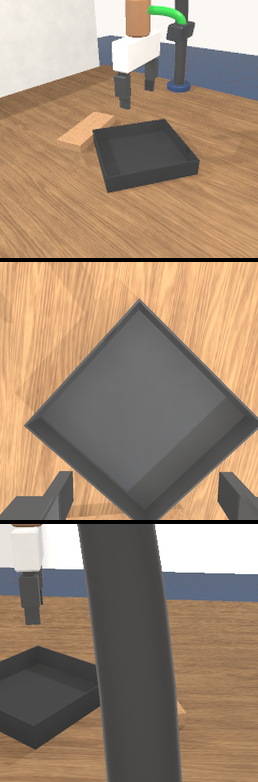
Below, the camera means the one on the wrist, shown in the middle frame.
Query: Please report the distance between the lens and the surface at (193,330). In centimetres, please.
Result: ~25.6 cm.
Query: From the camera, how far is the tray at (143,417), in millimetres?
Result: ~271 mm.
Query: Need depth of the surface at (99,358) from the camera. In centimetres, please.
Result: ~26.2 cm.
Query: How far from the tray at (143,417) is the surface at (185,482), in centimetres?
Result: ~9.6 cm.
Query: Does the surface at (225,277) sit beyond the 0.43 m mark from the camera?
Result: No.
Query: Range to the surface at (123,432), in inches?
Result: ~10.8 in.
